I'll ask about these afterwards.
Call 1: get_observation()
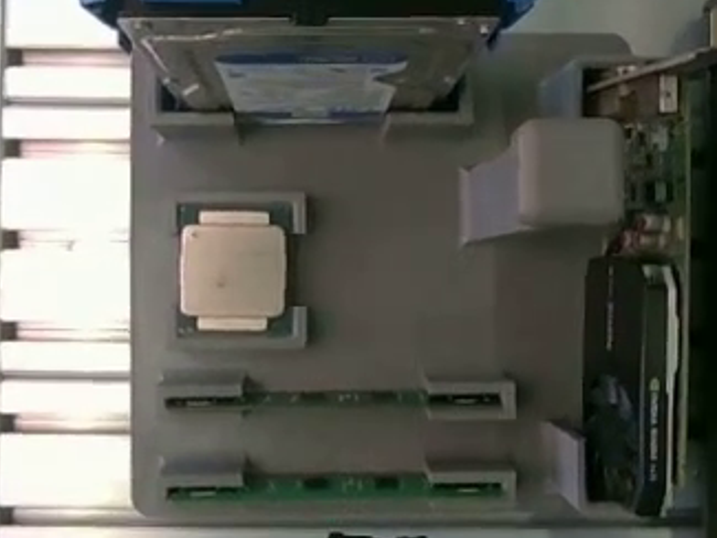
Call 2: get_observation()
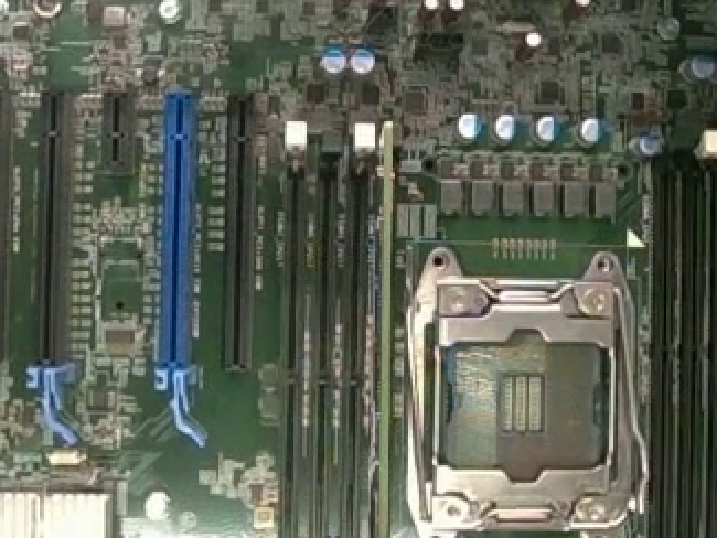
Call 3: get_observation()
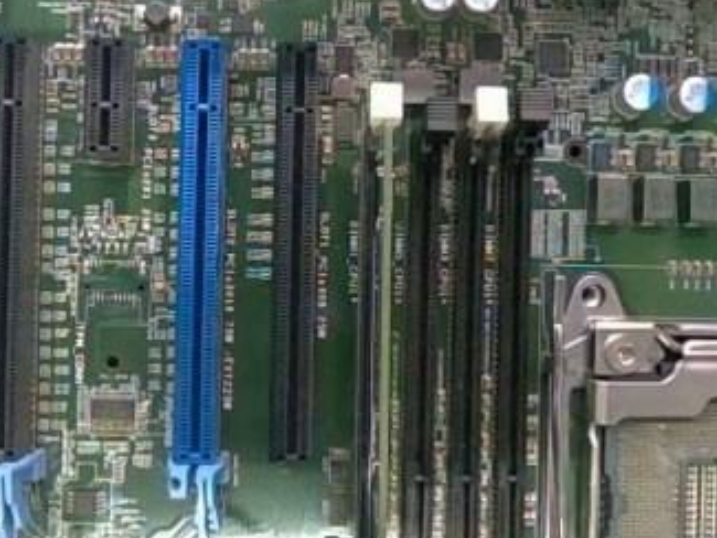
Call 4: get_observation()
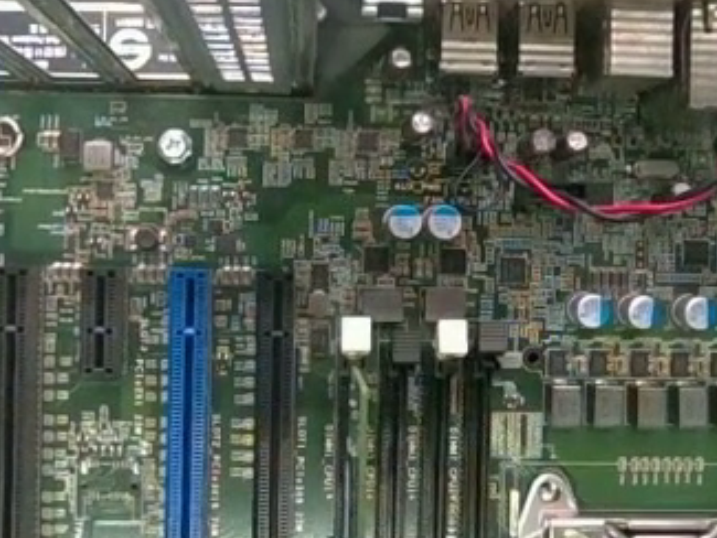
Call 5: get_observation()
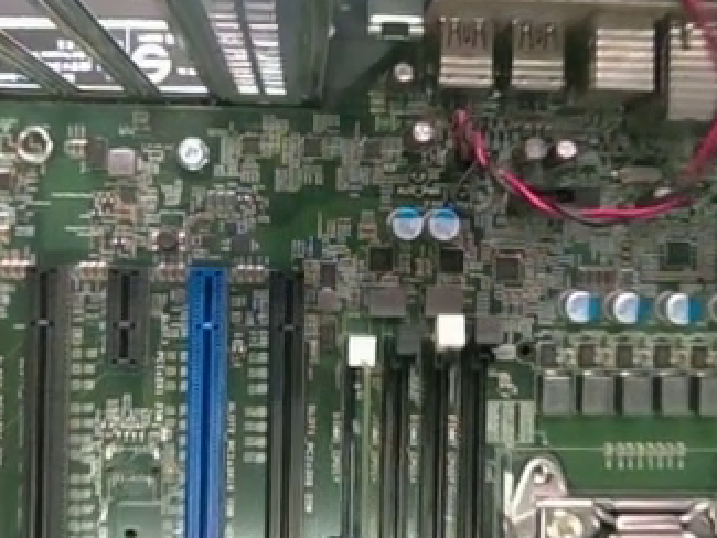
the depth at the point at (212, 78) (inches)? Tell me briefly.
It's about 7.7 inches away.

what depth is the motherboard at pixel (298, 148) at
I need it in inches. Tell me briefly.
9.0 inches, roughly.

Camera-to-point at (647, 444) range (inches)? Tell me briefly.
The point at (647, 444) sits about 9.3 inches away.

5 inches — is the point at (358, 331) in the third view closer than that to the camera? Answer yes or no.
No.

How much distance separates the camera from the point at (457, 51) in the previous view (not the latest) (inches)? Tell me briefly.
7.8 inches, roughly.

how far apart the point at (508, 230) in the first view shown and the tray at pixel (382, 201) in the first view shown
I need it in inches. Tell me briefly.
Roughly 3.4 inches in a straight line.

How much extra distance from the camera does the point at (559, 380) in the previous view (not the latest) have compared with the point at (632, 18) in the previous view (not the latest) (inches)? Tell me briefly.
Something like 1.1 inches.

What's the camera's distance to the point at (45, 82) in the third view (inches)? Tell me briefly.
Looks like 7.5 inches.

